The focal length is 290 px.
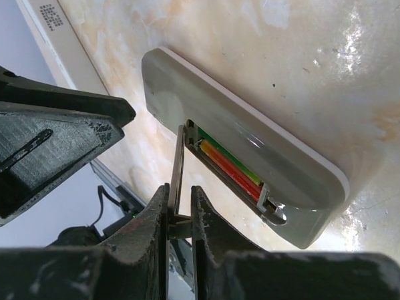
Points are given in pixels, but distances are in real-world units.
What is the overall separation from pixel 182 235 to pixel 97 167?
56.4cm

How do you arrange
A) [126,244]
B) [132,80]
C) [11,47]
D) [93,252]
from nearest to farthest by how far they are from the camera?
[93,252] < [126,244] < [132,80] < [11,47]

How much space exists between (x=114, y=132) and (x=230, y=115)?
5.8 centimetres

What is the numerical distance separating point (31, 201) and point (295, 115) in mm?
143

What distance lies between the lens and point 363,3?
82 mm

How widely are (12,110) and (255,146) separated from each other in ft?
0.370

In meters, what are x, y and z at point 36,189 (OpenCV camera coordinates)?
(-0.090, 0.022, 0.154)

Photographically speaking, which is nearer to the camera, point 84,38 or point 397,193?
point 397,193

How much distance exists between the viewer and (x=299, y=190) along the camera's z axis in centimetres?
11.1

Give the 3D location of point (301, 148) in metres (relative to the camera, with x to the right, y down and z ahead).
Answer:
(0.040, -0.001, 0.115)

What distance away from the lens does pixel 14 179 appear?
15.1 centimetres

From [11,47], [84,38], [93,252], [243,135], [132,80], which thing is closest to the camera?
[93,252]

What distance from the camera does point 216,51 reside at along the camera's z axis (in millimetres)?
141

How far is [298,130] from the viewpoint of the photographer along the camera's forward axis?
0.124 meters

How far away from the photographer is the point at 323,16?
3.62 inches

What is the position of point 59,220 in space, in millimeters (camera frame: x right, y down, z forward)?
(-341, 171, 684)

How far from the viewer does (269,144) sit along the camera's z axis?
117mm

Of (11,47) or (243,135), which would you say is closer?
(243,135)

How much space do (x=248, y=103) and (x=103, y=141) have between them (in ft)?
0.244

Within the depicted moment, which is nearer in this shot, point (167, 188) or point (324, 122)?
point (324, 122)

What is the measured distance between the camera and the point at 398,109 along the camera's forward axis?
8.8 cm

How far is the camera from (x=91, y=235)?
0.417 meters

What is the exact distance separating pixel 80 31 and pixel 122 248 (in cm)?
28.0
